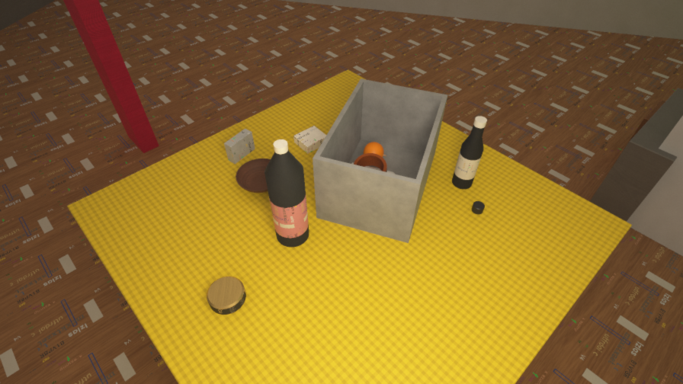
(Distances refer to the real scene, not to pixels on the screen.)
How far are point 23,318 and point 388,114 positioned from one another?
5.702 ft

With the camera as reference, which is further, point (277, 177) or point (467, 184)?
point (467, 184)

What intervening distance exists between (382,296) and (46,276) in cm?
170.3

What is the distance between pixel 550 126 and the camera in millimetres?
2637

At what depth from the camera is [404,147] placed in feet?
4.349

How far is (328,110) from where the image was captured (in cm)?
148.2

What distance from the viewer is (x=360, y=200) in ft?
3.329

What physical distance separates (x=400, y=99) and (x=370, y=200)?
372 mm

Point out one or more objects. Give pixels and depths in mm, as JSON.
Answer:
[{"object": "bottle", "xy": [469, 155], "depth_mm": 1114}, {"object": "cylinder", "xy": [478, 207], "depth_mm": 1125}, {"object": "can", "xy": [226, 295], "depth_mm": 925}, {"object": "bowl", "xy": [253, 175], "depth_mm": 1238}]

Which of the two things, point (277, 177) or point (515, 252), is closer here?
point (277, 177)

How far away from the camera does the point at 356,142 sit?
1313mm

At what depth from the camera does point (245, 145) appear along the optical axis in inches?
50.53

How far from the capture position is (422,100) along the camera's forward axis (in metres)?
1.183

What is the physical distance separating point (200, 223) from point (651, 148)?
1.885 meters

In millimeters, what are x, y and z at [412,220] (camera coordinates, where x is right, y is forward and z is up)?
(174, 1004, -70)

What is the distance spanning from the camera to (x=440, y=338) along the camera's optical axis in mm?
892

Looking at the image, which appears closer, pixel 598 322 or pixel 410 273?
pixel 410 273

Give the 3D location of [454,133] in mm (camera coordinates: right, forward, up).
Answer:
(386, 1389, 199)
